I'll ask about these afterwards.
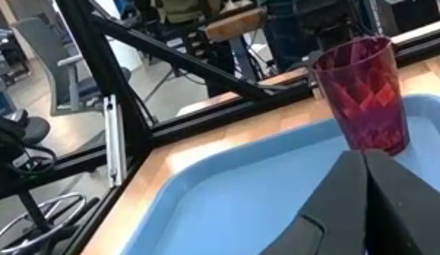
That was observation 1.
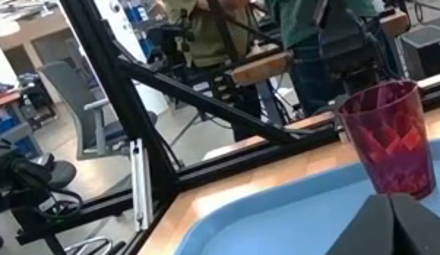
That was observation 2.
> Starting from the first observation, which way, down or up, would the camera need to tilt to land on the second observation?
Up
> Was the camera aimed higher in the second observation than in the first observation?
Yes
